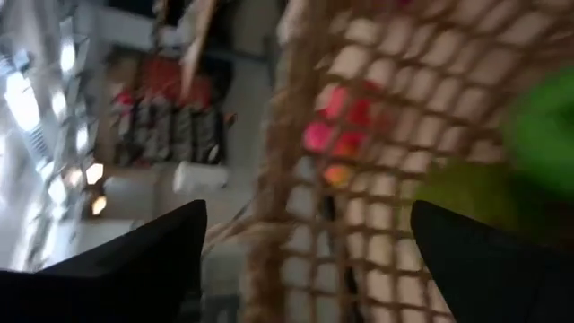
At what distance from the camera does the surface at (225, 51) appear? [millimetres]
3097 mm
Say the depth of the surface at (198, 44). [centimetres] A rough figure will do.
232 cm
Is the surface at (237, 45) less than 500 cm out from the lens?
yes
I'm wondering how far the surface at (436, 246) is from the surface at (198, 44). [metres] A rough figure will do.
2.55 m
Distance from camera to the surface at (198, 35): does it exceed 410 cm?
no
